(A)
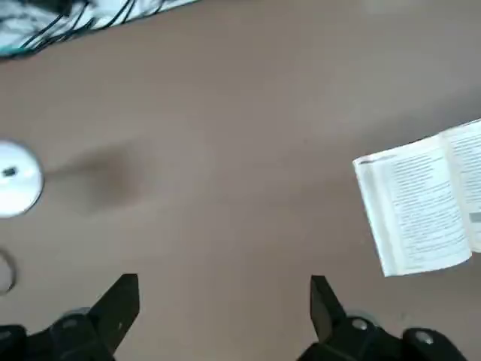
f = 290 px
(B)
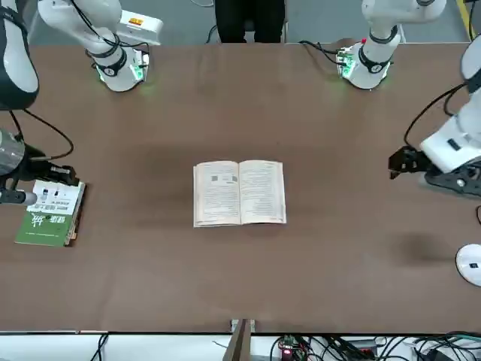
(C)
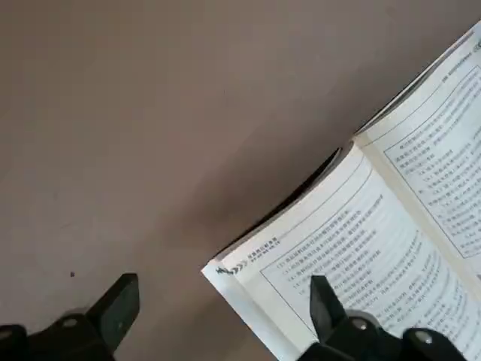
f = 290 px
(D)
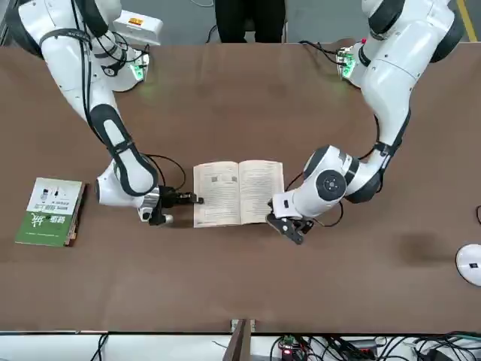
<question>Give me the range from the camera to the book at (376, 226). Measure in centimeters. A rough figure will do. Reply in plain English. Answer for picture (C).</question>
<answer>Along the camera's viewing axis, the book at (376, 226) is 21 centimeters out.</answer>
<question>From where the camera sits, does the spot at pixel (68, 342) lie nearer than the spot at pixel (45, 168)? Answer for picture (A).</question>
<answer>Yes.</answer>
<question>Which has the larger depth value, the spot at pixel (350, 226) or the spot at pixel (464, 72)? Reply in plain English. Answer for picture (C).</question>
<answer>Comparing how far the spot at pixel (350, 226) and the spot at pixel (464, 72) are from the camera, the farther is the spot at pixel (464, 72).</answer>
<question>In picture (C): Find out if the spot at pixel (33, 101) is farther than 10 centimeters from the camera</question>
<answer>Yes.</answer>
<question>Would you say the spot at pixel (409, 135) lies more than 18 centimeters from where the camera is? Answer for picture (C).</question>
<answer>Yes.</answer>
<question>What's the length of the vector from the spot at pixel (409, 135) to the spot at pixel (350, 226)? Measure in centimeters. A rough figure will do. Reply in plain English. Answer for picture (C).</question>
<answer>The spot at pixel (350, 226) lies at a distance from the spot at pixel (409, 135) of about 9 centimeters.</answer>
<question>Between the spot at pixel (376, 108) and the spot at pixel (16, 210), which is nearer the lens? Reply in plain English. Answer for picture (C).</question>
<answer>Between the spot at pixel (16, 210) and the spot at pixel (376, 108), the one more in the foreground is the spot at pixel (16, 210).</answer>
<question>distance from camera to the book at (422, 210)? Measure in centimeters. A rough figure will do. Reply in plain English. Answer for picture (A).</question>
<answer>The book at (422, 210) sits 52 centimeters from the camera.</answer>
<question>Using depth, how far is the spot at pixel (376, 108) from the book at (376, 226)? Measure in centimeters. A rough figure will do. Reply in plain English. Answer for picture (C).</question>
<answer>The spot at pixel (376, 108) and the book at (376, 226) sit about 11 centimeters from each other.</answer>
